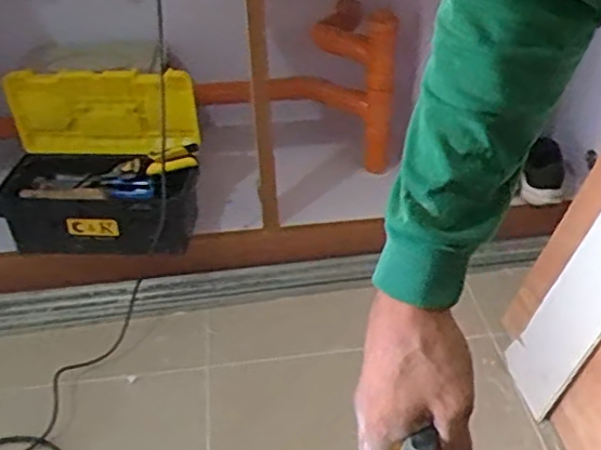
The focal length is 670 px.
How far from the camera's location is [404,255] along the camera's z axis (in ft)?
1.472

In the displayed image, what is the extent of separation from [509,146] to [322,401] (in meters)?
0.946

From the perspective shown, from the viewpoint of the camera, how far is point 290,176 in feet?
5.605

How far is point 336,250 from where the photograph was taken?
161.6 cm

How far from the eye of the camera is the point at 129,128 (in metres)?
1.521

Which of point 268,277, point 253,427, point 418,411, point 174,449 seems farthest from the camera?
point 268,277

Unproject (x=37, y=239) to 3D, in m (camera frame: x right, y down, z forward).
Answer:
(-0.540, 0.030, 1.411)

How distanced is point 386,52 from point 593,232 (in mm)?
653

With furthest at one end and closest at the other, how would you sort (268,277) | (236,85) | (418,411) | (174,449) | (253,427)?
(236,85)
(268,277)
(174,449)
(253,427)
(418,411)

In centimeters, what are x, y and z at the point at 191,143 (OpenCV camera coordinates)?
(-24.7, -18.5, 153.9)

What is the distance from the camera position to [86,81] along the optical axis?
4.703 feet

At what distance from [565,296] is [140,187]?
0.915 meters

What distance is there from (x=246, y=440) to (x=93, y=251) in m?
0.529

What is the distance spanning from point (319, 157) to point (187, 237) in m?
0.454

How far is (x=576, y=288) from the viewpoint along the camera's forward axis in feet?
4.065

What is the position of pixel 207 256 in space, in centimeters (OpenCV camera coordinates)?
(-21.2, 7.3, 155.2)

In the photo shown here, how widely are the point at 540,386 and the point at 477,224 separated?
94.4 centimetres

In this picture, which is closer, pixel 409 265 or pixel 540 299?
pixel 409 265

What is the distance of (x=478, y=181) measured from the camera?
43.4 centimetres

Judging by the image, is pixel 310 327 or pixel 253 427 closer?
pixel 253 427

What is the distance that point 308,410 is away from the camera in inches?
49.71

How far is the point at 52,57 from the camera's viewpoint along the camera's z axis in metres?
1.543

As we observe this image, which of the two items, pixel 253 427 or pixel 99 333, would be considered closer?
pixel 253 427
